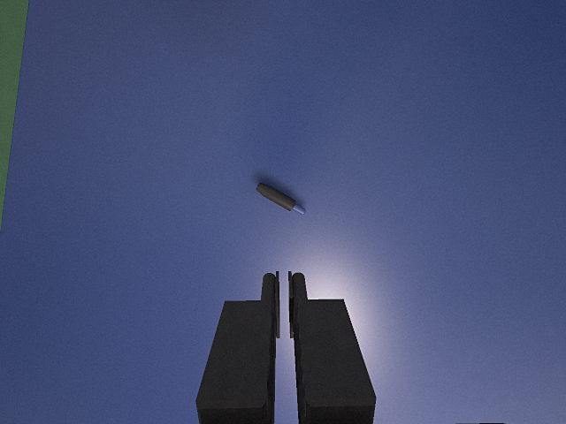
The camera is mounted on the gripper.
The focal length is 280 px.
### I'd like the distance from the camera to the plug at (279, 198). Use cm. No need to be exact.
21

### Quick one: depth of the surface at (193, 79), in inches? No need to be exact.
8

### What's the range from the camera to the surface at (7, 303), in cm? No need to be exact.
25

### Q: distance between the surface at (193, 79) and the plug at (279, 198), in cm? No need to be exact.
10

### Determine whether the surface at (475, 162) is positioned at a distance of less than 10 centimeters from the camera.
no

